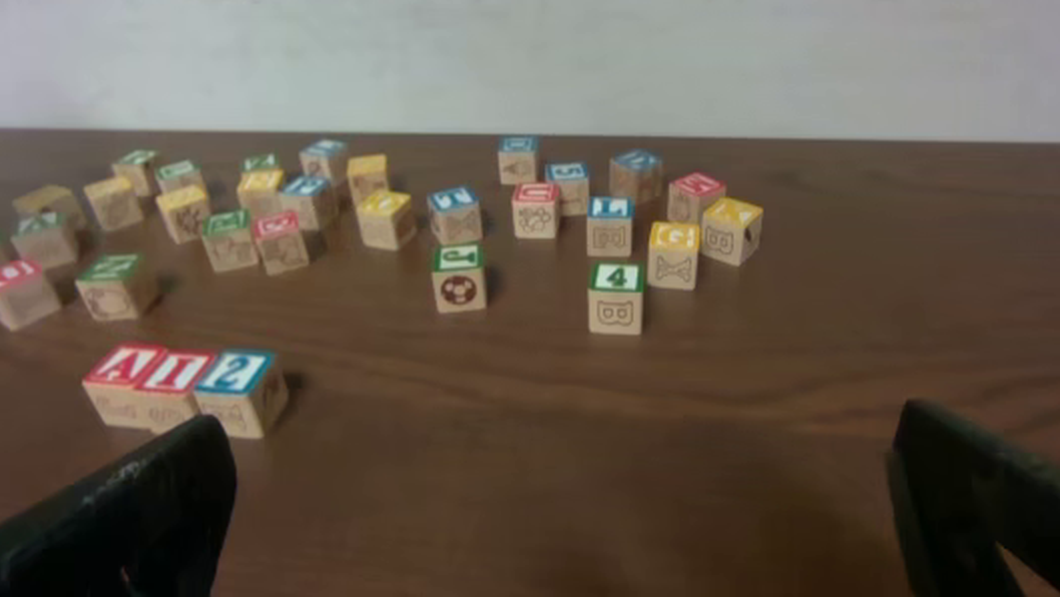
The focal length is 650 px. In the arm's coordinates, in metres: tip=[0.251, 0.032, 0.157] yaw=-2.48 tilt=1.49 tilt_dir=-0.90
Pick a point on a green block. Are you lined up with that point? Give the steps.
Green block: at (223, 223)
Going straight down, the gripper lands: below the image
Offset right in the image ≈ -0.235 m
Offset up in the image ≈ 0.324 m
Image right, in the arm's axes = (cos(yaw), sin(yaw)) = (cos(-2.48), sin(-2.48)) = (-0.789, -0.614)
Image up, in the arm's axes = (-sin(yaw), cos(yaw)) = (0.614, -0.789)
Move = offset right × image right + offset up × image up = -0.235 × (-0.789, -0.614) + 0.324 × (0.614, -0.789) = (0.384, -0.111) m
Goal = tip + move = (0.251, 0.032) + (0.384, -0.111) = (0.635, -0.079) m
Distance to move = √(0.384² + (-0.111)²) = 0.400 m
Lined up (within 0.02 m)? 0.400 ≥ 0.02, so no
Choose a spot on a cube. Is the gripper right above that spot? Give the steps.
Cube: at (241, 389)
Going straight down, the gripper lands: below the image
Offset right in the image ≈ -0.153 m
Offset up in the image ≈ 0.161 m
Image right, in the arm's axes = (cos(yaw), sin(yaw)) = (cos(-2.48), sin(-2.48)) = (-0.789, -0.614)
Image up, in the arm's axes = (-sin(yaw), cos(yaw)) = (0.614, -0.789)
Move = offset right × image right + offset up × image up = -0.153 × (-0.789, -0.614) + 0.161 × (0.614, -0.789) = (0.220, -0.033) m
Goal = tip + move = (0.251, 0.032) + (0.220, -0.033) = (0.471, -0.001) m
Distance to move = √(0.220² + (-0.033)²) = 0.222 m
Lined up (within 0.02 m)? 0.222 ≥ 0.02, so no
